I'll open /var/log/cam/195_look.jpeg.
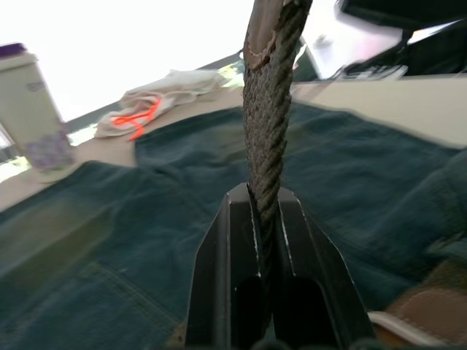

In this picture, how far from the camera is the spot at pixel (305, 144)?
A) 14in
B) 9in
A
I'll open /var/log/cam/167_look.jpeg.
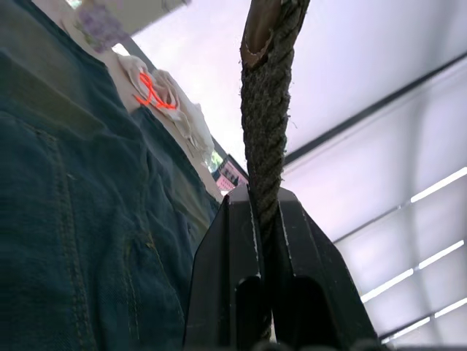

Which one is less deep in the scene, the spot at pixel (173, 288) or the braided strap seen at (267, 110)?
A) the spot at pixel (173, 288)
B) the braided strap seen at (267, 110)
B
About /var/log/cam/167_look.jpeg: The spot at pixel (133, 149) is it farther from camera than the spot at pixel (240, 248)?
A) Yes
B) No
A
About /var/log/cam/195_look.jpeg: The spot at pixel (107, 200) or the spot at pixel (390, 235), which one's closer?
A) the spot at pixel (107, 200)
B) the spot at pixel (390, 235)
B
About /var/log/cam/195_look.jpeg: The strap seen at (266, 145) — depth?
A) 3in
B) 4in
A
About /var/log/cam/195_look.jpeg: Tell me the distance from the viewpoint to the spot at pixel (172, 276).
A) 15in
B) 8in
B
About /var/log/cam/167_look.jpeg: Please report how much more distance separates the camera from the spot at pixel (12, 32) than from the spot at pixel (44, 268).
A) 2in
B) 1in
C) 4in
C
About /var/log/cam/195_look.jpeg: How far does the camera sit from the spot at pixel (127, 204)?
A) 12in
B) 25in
A
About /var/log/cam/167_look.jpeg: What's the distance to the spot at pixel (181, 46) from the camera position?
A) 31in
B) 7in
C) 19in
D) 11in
A
